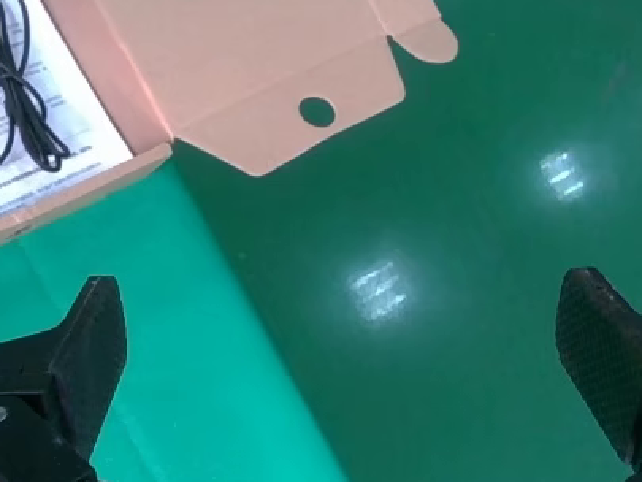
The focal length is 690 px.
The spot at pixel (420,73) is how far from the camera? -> 54.2 centimeters
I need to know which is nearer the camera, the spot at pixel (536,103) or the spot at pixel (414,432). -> the spot at pixel (414,432)
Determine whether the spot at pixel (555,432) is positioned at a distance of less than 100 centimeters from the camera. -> yes
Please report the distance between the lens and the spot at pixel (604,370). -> 13.1 centimeters
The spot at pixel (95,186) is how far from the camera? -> 37.5 centimeters
